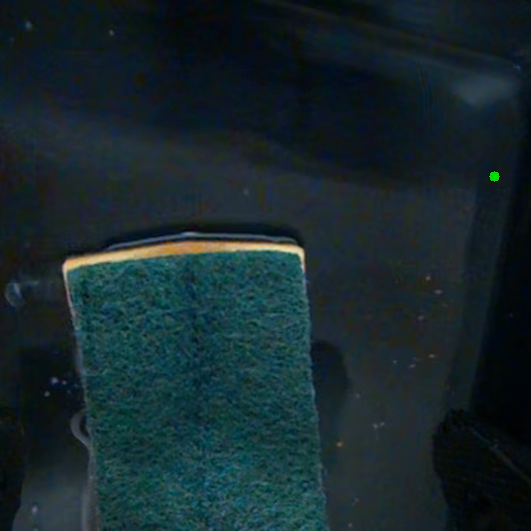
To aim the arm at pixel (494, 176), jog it eight centimetres to the right and three centimetres up.
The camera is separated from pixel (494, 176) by fourteen centimetres.
